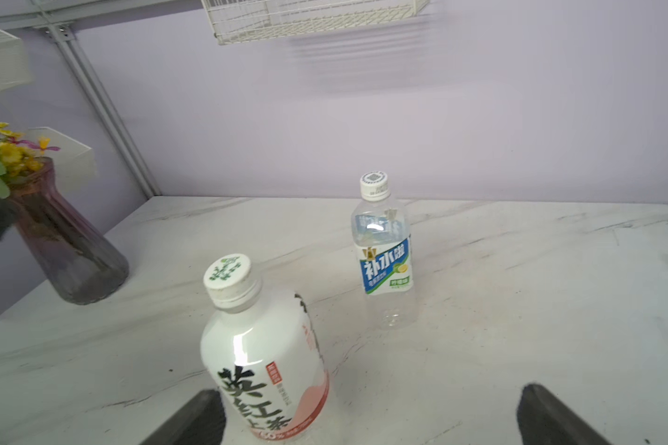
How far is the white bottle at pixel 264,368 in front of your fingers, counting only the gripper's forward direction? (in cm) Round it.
Approx. 8 centimetres.
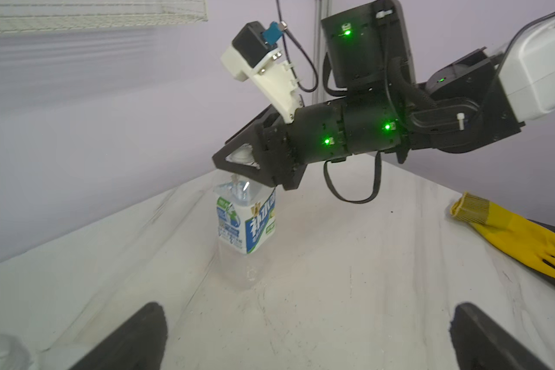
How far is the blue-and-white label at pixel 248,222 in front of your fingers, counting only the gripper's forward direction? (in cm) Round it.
Approx. 23 centimetres.
